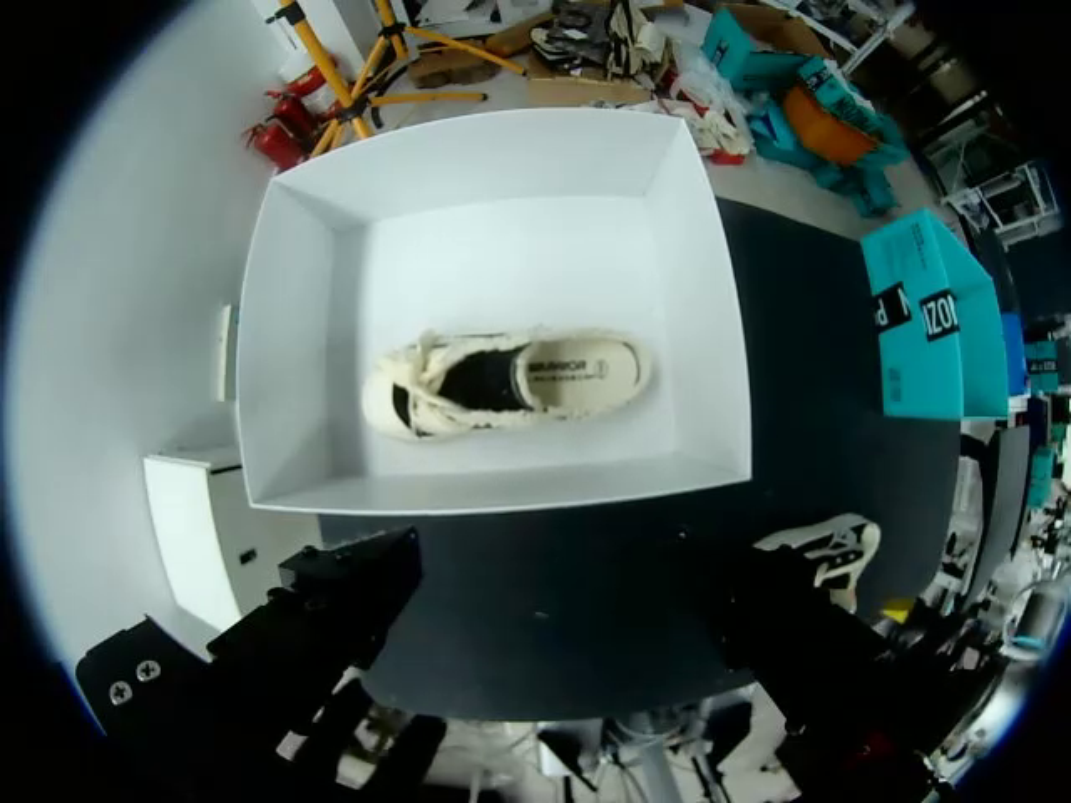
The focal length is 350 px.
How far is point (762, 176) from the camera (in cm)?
108.9
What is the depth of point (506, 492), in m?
0.247
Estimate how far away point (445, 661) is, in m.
0.345
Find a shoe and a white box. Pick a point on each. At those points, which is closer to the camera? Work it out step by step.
Shoe: pixel (444, 385), depth ≈ 28.5 cm
White box: pixel (507, 221), depth ≈ 33.9 cm
Compare the depths: 28.5 < 33.9
Closer: shoe
